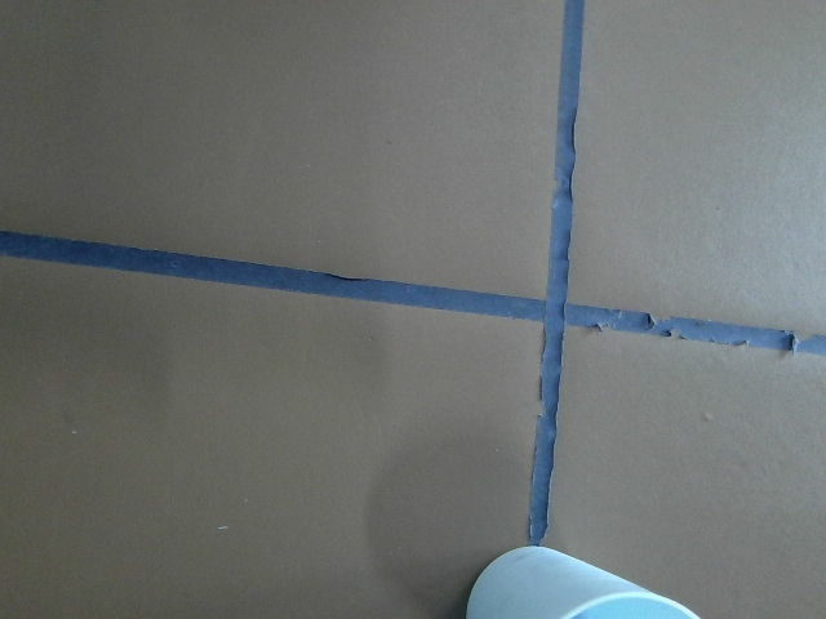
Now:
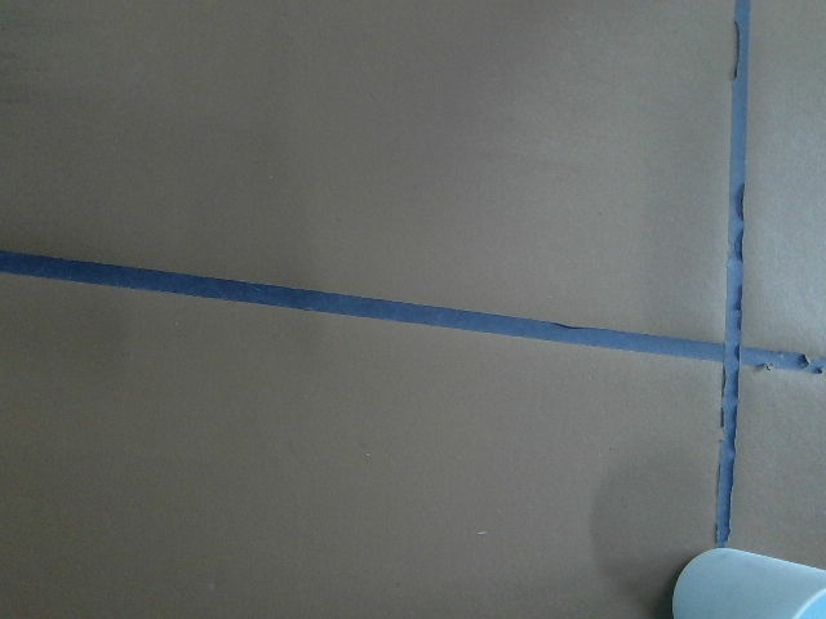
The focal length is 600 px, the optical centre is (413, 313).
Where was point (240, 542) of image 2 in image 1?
out of view
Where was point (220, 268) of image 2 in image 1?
out of view
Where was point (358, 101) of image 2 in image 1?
[74, 2]
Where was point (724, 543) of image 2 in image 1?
[539, 541]
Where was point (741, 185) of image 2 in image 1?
[573, 109]
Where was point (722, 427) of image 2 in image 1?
[540, 400]
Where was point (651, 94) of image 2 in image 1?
out of view
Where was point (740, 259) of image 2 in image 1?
[569, 199]
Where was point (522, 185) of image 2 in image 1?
[287, 105]
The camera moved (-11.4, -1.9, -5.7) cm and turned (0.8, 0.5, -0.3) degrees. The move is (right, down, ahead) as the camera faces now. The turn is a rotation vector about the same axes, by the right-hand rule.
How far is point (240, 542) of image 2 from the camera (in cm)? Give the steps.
Match in image 1: out of view, so can't triangulate
Depth by eye ≈ 27.8 cm
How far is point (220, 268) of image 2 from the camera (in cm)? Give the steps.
Match in image 1: out of view, so can't triangulate
Depth by eye ≈ 28.6 cm
